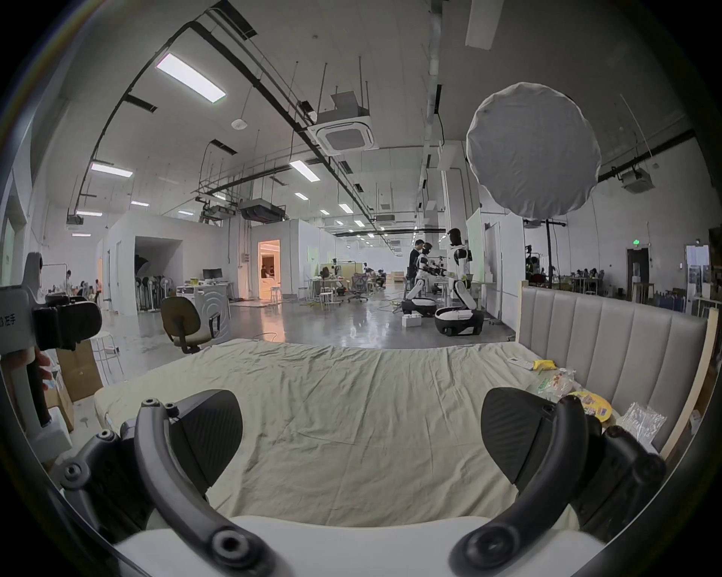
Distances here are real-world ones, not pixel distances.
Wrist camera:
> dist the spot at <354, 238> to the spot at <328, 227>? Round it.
approx. 1.2 meters
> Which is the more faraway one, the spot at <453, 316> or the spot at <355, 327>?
the spot at <355, 327>
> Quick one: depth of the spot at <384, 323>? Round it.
approx. 4.0 meters
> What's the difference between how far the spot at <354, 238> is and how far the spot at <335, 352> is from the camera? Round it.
approx. 6.9 meters
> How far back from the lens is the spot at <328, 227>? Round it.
approx. 8.4 meters
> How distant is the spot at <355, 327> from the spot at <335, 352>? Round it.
approx. 2.7 meters
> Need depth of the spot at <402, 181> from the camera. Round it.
approx. 8.1 meters
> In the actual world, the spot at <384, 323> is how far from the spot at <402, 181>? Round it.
approx. 6.8 meters
